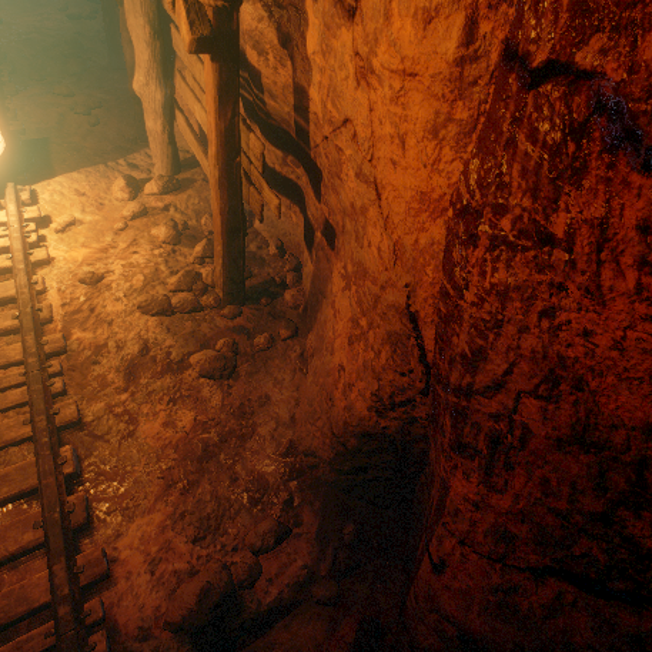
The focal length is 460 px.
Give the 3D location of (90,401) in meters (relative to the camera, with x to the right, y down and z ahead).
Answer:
(-2.01, 0.62, 4.31)

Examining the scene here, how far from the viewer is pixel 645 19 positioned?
3.29 feet

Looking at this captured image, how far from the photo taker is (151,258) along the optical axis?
5322 mm

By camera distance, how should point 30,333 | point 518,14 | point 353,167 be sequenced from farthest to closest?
point 30,333 > point 353,167 > point 518,14

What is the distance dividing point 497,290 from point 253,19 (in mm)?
3227

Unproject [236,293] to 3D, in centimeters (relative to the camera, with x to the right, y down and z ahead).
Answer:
(-91, -37, 484)

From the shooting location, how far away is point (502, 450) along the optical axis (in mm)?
2117

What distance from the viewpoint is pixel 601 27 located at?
1125 millimetres

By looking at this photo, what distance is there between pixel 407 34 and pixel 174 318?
3.61 m

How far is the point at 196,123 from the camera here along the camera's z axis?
6.61 meters

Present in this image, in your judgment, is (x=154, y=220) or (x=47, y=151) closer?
(x=154, y=220)

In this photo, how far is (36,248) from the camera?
5.18 metres

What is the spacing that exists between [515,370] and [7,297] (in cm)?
482

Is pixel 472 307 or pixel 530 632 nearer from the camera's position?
pixel 472 307

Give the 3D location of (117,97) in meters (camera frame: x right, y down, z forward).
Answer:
(-3.45, -3.84, 7.64)

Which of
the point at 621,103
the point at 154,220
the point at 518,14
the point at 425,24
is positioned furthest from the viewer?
the point at 154,220

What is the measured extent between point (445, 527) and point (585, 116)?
85.6 inches

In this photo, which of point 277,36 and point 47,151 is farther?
point 47,151

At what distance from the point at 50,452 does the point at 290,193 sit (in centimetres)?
323

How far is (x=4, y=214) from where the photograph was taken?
5455mm

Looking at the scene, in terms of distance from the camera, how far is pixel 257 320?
4987 mm

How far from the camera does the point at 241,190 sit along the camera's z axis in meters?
3.94

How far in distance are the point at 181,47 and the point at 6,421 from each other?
3843mm
